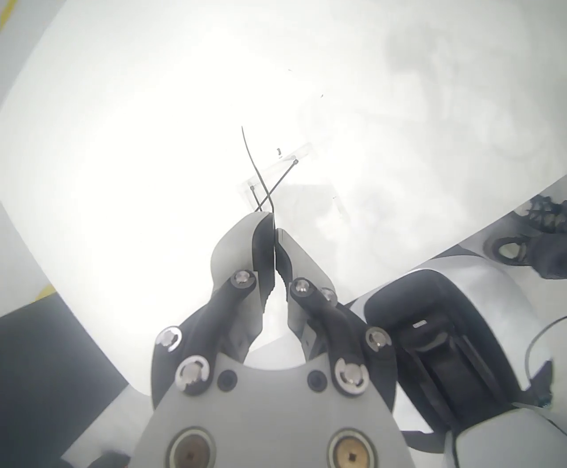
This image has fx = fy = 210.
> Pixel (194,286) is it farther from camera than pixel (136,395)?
No
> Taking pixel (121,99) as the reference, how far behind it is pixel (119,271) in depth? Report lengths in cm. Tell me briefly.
Just about 6.2cm.
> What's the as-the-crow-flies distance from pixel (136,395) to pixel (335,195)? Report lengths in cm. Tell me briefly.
Approximately 195.9cm.
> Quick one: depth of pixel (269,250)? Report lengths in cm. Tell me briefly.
Close to 11.0cm.
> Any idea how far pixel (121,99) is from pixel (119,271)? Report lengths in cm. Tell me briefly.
Roughly 26.0cm in a straight line.
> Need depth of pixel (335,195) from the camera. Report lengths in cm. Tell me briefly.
Depth: 25.5cm.
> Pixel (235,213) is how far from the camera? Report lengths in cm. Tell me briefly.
28.3cm, roughly.
